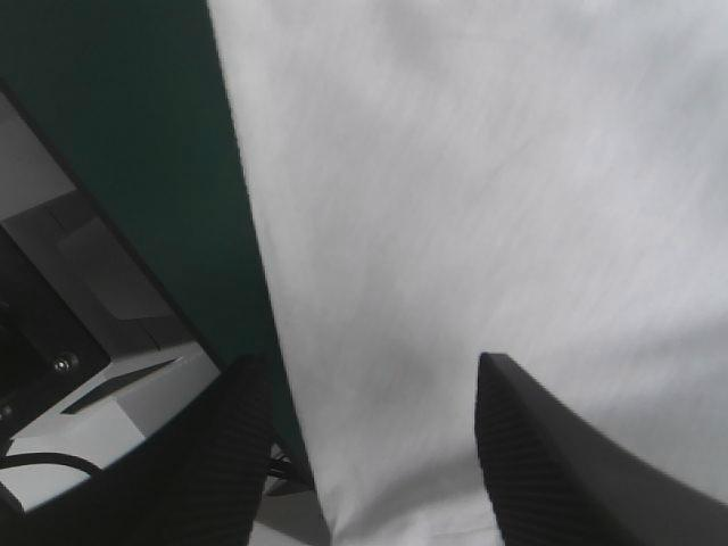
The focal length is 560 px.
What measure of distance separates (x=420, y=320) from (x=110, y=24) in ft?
0.343

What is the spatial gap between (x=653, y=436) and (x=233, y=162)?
4.89 inches

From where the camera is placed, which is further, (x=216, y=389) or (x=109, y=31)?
(x=109, y=31)

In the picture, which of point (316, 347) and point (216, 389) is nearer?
point (216, 389)

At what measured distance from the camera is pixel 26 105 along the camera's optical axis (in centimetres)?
14.4

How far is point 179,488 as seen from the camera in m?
0.072

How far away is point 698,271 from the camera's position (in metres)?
0.129

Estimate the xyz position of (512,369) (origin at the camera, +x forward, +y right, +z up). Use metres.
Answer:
(0.108, 0.029, -0.024)

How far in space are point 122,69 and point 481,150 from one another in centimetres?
8.9

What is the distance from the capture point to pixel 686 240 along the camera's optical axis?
12.8cm

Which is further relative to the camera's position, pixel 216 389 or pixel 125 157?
pixel 125 157

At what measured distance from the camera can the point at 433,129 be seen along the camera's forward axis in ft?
0.429

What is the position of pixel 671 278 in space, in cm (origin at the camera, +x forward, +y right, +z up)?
(13.1, 7.1, -0.7)

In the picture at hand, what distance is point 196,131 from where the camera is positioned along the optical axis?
140mm

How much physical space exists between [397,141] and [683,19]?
65 millimetres

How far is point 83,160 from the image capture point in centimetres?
14.6

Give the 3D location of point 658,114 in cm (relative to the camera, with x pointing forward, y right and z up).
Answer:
(12.3, 6.4, 2.9)

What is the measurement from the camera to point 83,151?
0.477 ft

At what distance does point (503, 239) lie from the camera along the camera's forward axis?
134 millimetres
